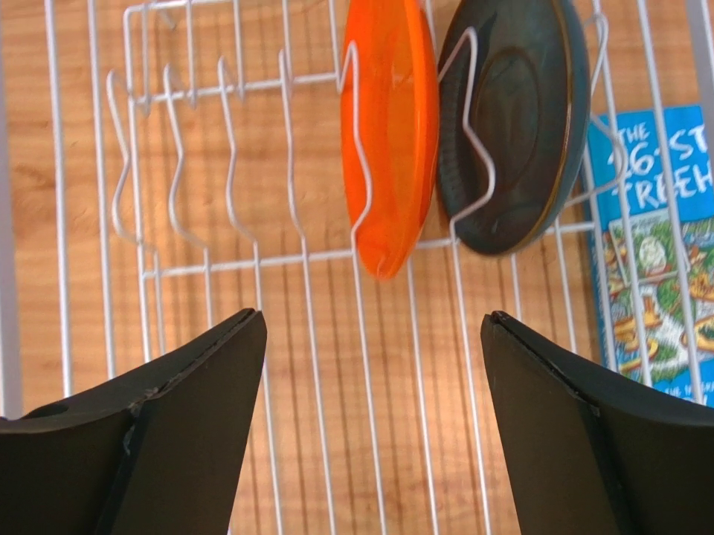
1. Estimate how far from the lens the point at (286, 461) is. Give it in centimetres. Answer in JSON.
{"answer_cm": 30.5}
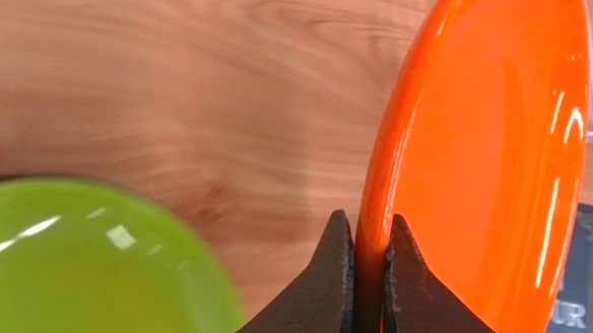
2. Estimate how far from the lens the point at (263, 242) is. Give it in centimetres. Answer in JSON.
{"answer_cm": 31.7}
